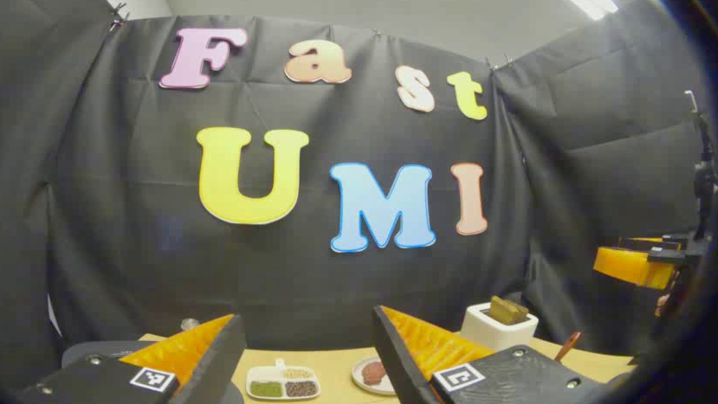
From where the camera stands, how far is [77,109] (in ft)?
1.89

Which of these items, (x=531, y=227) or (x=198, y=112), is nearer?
(x=198, y=112)

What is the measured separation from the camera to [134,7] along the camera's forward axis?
1154mm

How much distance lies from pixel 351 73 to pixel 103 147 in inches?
41.29

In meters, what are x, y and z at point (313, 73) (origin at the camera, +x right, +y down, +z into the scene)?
(-0.169, -0.595, 1.004)

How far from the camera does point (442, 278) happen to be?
3.529 feet

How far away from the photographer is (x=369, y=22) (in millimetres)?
2220

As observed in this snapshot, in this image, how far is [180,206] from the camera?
0.76 metres

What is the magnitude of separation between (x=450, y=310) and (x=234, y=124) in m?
1.22

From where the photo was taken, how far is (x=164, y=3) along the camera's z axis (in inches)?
62.27

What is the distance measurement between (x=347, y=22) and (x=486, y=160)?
7.090ft

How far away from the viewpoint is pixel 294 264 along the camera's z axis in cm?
87.6

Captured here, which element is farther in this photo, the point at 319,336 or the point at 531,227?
the point at 531,227

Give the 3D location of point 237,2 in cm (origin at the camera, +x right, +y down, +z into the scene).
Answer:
(-107.9, -222.1, 183.4)

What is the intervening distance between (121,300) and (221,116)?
0.84 m

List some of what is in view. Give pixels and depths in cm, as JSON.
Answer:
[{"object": "white box-shaped chopstick holder", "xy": [494, 329], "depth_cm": 61.1}]

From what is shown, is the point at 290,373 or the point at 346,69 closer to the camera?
the point at 290,373

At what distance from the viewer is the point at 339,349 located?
894 mm
